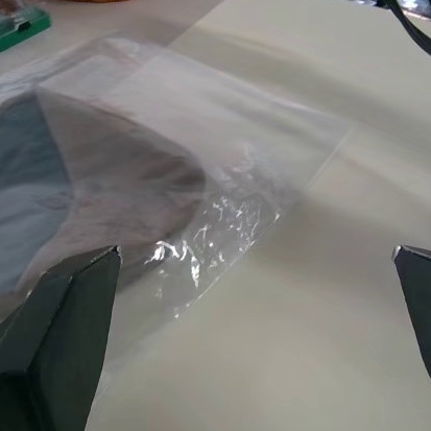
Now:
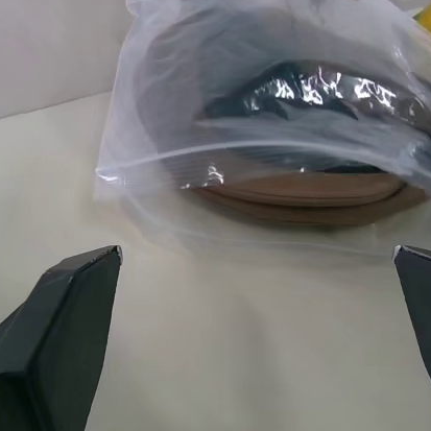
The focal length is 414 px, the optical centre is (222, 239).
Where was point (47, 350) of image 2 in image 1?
on the gripper
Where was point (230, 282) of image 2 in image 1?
hidden
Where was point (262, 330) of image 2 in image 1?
[122, 391]
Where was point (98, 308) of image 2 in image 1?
on the gripper
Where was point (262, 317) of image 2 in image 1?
[120, 380]
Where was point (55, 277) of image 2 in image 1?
on the gripper
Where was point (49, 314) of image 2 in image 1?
on the gripper
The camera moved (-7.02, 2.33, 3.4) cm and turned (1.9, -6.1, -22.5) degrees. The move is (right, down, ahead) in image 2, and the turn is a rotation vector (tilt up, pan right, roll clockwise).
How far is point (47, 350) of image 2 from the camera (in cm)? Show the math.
Match in image 1: it moves with the camera, so can't triangulate
Estimated depth: about 6.2 cm
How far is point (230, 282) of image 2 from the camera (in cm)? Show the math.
Match in image 1: hidden, so can't triangulate
Estimated depth: about 17.9 cm
